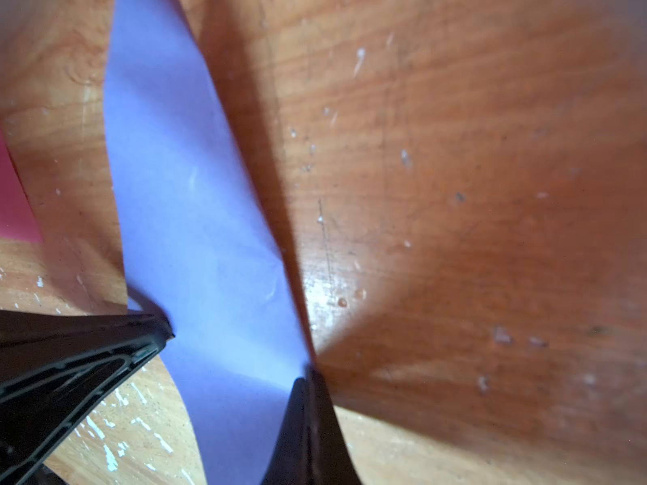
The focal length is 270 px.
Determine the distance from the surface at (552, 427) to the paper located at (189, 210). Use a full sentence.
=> The segment joining the surface at (552, 427) and the paper located at (189, 210) has a length of 4.6 inches.
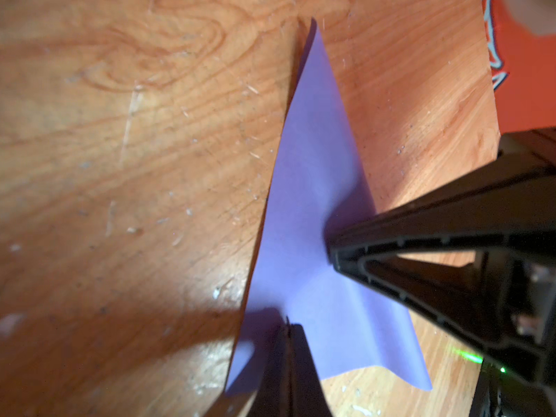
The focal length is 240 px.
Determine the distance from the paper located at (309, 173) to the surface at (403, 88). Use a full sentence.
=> The segment joining the paper located at (309, 173) and the surface at (403, 88) has a length of 4.3 inches.
